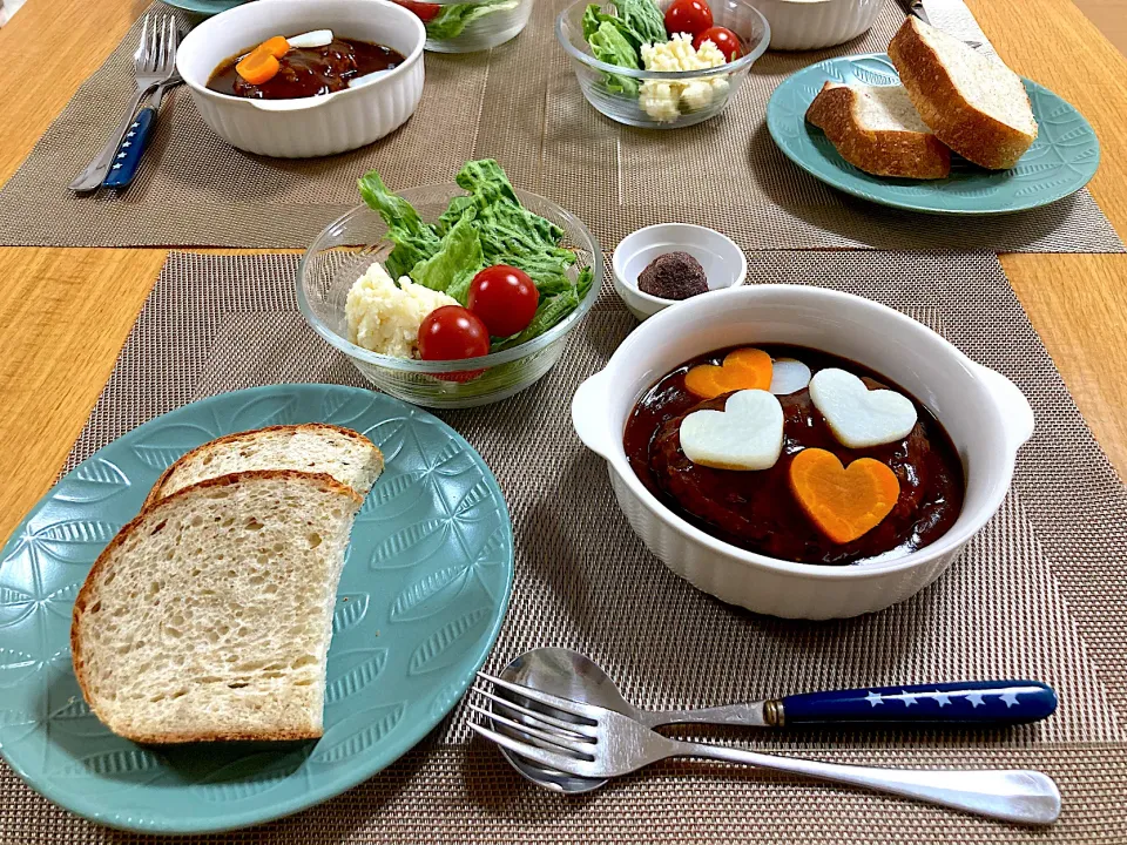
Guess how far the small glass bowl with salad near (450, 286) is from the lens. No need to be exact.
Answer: approx. 47 cm
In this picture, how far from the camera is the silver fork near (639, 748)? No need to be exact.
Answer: approx. 35 cm
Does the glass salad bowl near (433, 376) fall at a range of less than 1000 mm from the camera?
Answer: yes
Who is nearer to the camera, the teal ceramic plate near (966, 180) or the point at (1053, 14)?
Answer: the teal ceramic plate near (966, 180)
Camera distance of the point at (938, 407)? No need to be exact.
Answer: approx. 40 cm
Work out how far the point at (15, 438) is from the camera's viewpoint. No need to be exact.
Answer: approx. 46 cm
